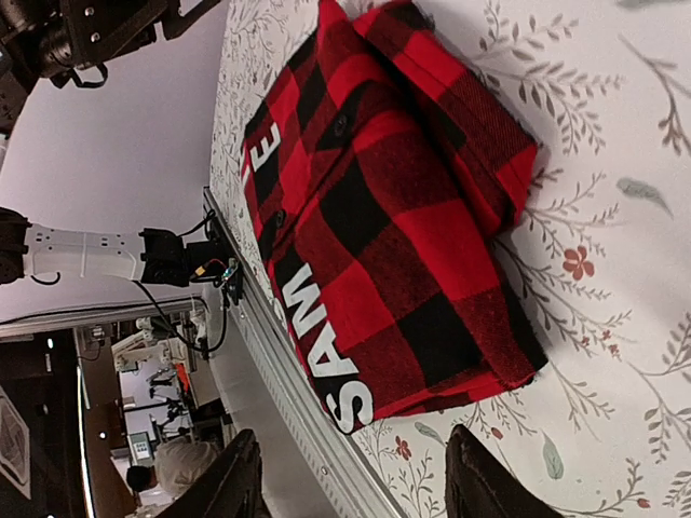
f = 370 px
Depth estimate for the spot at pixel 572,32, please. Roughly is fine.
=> 0.11 metres
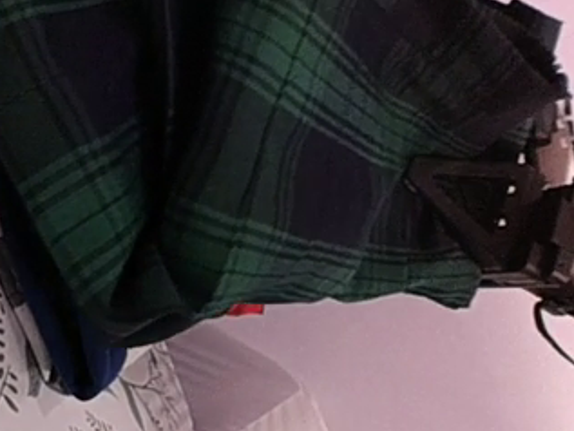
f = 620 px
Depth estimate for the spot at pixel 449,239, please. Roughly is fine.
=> 0.36 metres
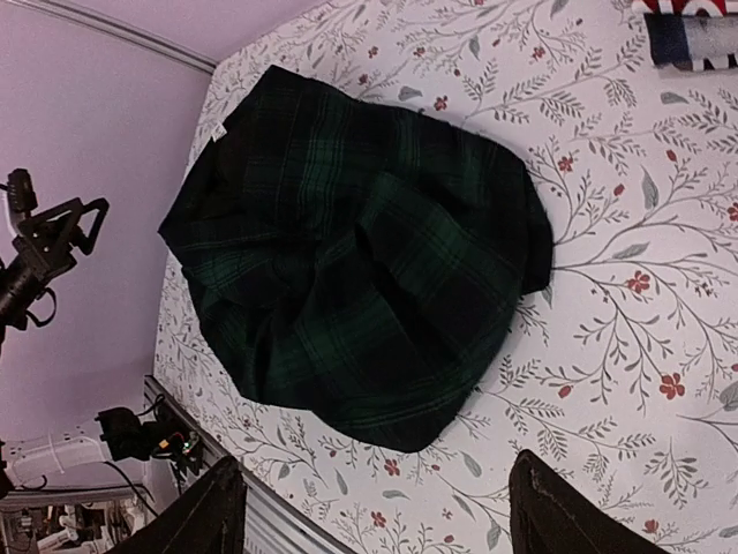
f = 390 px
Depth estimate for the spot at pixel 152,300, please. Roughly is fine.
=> 0.78 metres
